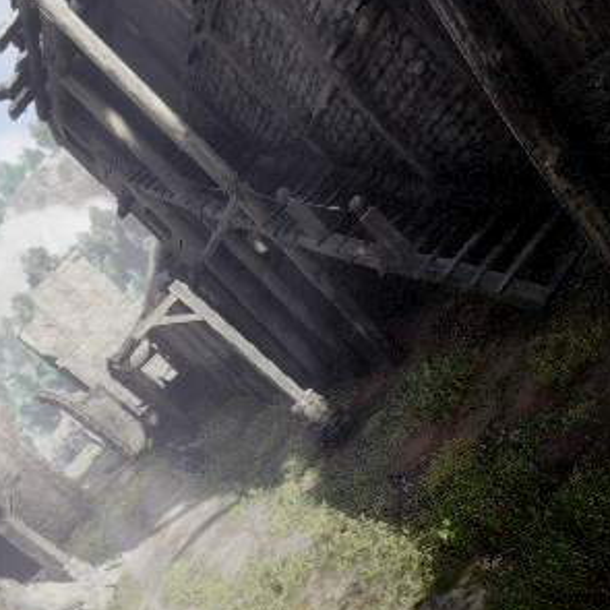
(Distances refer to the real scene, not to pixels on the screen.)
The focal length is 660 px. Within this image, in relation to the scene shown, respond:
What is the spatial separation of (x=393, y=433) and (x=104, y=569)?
56.7 feet

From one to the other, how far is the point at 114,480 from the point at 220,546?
27.4m

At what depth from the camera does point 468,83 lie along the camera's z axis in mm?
10937

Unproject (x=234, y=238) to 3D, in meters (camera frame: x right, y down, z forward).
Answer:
(-1.64, -1.48, 16.98)

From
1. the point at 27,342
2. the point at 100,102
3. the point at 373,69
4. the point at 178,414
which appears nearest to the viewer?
the point at 373,69

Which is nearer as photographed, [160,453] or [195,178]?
[195,178]

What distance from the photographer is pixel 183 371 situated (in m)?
34.2

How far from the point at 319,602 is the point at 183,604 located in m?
6.35

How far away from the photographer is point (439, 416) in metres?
10.7

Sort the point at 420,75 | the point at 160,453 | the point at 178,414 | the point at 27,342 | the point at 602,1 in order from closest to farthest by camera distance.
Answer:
the point at 602,1, the point at 420,75, the point at 178,414, the point at 160,453, the point at 27,342

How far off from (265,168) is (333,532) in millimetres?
10445

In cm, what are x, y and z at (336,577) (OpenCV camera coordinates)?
(43, 382, 877)

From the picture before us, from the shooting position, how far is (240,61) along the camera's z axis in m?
15.3

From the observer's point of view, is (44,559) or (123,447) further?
(123,447)

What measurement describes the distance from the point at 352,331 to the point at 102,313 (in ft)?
87.3

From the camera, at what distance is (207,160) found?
14.8 metres

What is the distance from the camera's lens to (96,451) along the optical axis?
57.0 m

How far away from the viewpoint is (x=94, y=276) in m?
44.4

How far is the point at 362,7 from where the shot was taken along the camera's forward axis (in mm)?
11536

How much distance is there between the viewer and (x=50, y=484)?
4057 cm

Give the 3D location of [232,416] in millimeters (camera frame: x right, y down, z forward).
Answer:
(-3004, 4912, 28350)

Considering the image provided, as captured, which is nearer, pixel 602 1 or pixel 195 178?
pixel 602 1

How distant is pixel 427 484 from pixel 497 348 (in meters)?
2.84
